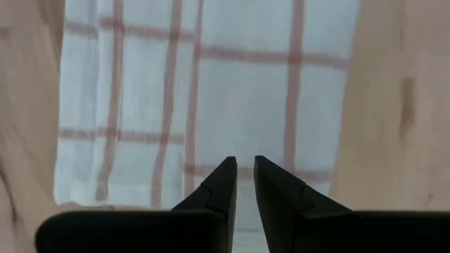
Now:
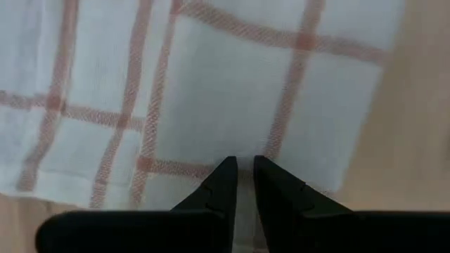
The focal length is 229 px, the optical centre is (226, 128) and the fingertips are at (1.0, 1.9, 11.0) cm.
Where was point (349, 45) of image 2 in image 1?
[323, 56]
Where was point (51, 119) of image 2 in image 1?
[111, 144]
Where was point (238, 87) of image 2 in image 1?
[252, 103]
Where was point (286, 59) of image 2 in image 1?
[283, 74]
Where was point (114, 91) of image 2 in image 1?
[154, 115]
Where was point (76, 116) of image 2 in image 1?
[129, 139]
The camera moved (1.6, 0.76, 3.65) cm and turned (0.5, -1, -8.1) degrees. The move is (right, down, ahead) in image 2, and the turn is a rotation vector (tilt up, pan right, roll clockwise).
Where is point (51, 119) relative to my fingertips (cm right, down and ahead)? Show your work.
Match in image 1: (111, 144)
Lens distortion: small
With the camera's turn undone = (111, 144) rotated by (-0.5, 1, 8.1) degrees = (115, 130)
Shift in x = 115 - 51 = 64 px
Pixels from centre = 115 - 226 = -111 px
Depth = (focal length * move right - pixels from centre * move ahead) / shift = (229 * 1.6 - (-111) * 3.65) / 64 = (366.4 - (-405.15)) / 64 = 771.55 / 64 = 12.1 cm
Right of the camera = (x - centre x) * depth / focal length = (51 - 226) * 12.1 / 229 = -9.2 cm
Down from the camera = (y - centre y) * depth / focal length = (119 - 128) * 12.1 / 229 = -0.5 cm
Offset = (right, down, depth) - fingertips = (-9.2, -0.5, 12.1) - (1.0, 1.9, 11.0) = (-10.2, -2.4, 1.1) cm
Between the fingers? no
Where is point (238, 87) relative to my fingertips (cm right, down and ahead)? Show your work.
Match in image 1: (252, 103)
Lens distortion: small
With the camera's turn undone = (252, 103) rotated by (-0.5, 1, 8.1) degrees = (259, 109)
Shift in y = 109 - 87 = 22 px
Pixels from centre = 109 - 128 = -19 px
Depth = (focal length * move down - pixels from centre * move ahead) / shift = (229 * 0.76 - (-19) * 3.65) / 22 = (174.04 - (-69.35)) / 22 = 243.39 / 22 = 11.1 cm
Right of the camera = (x - centre x) * depth / focal length = (238 - 226) * 11.1 / 229 = 0.6 cm
Down from the camera = (y - centre y) * depth / focal length = (87 - 128) * 11.1 / 229 = -2.0 cm
Offset = (right, down, depth) - fingertips = (0.6, -2.0, 11.1) - (1.0, 1.9, 11.0) = (-0.4, -3.9, 0.1) cm
Between the fingers? no
